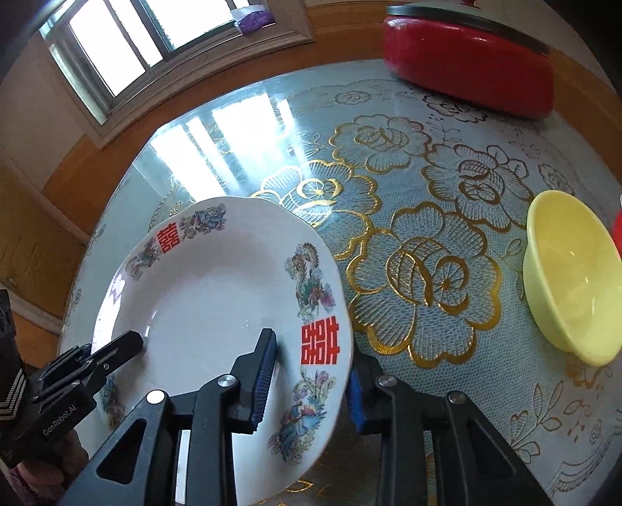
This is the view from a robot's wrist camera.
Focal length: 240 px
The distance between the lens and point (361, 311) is 6 inches.
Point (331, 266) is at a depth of 4 inches.
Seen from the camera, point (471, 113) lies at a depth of 8 inches.
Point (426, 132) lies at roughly 8 inches from the camera.
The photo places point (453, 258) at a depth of 5 inches.
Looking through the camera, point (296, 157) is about 9 inches away.
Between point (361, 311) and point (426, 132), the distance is 8 inches.
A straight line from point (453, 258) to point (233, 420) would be 6 inches long.
